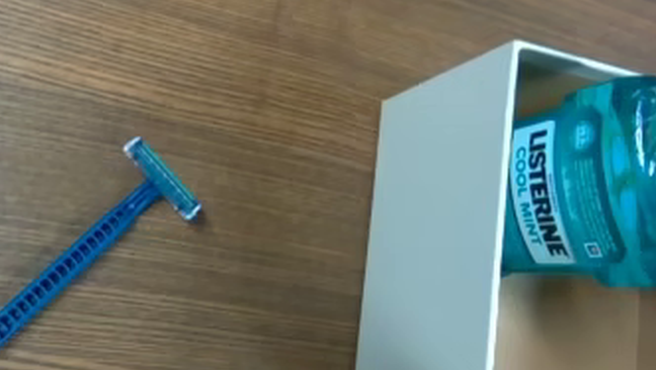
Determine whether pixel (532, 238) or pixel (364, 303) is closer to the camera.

pixel (532, 238)

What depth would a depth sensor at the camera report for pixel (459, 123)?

around 277 mm

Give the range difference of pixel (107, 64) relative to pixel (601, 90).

around 42 mm

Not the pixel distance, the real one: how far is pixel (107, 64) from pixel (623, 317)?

around 323 mm

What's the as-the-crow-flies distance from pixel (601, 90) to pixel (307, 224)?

around 143 mm

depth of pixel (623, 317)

around 400 mm

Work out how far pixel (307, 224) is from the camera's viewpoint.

around 324 mm

